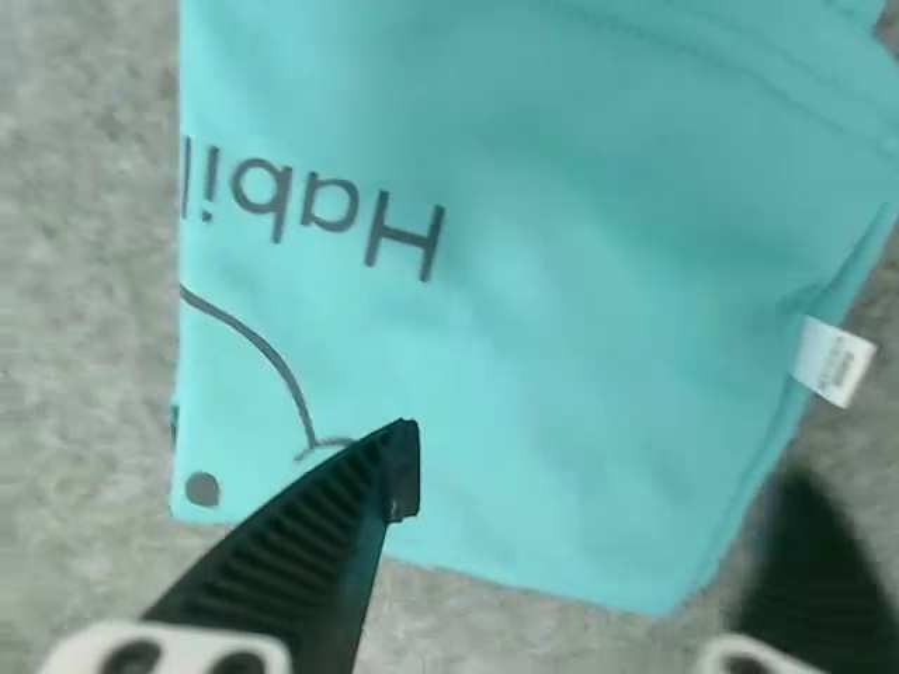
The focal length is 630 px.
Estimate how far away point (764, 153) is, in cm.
15.4
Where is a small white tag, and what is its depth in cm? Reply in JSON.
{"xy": [829, 365], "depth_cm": 16.4}
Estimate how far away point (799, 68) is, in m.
0.148
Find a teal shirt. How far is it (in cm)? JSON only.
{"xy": [562, 211], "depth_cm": 16.2}
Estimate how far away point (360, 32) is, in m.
0.153
